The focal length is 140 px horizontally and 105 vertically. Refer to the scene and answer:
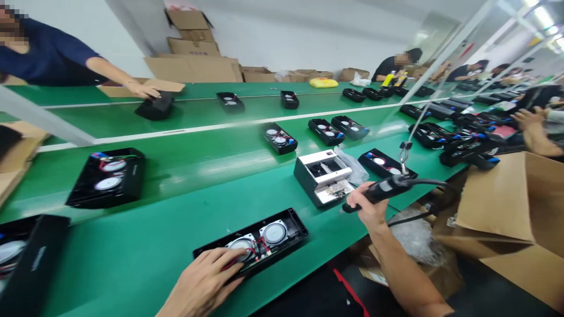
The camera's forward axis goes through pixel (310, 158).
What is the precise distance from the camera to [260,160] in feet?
1.958

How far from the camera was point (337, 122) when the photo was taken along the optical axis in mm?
796

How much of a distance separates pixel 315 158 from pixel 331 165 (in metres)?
0.088

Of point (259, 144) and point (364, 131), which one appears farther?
point (364, 131)

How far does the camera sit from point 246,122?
0.668 metres

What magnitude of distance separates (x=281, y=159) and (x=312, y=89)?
116.0cm

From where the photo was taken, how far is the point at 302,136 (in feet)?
6.614

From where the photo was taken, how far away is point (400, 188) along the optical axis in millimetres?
230

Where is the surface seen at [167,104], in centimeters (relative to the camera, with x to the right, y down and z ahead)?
(-74.1, -37.1, 71.6)

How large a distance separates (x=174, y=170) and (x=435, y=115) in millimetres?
1799

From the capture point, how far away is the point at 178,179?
20.03 inches

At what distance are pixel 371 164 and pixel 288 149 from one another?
0.368 m

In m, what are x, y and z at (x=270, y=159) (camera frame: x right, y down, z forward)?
(-0.175, 0.006, 0.609)

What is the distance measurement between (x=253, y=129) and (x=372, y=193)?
586 millimetres

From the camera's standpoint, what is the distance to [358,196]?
0.948 feet

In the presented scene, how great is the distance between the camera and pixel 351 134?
0.762 metres

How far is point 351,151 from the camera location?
735 mm

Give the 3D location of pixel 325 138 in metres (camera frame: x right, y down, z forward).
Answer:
(0.074, -0.126, 0.670)

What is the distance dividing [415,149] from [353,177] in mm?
603
